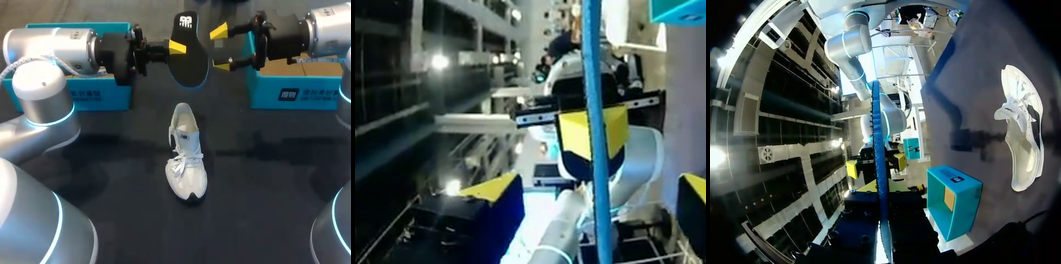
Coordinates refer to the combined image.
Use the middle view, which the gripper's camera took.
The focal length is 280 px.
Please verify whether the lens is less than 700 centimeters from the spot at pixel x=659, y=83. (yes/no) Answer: yes
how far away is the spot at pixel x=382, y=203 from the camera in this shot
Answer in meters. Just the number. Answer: 5.322
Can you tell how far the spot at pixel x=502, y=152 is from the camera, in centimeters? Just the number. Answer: 792.0
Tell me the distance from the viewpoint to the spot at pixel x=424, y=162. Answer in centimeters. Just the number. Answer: 689.5
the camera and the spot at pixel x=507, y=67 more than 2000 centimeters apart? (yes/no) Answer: no
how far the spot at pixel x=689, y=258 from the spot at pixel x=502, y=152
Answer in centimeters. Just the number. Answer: 622.5
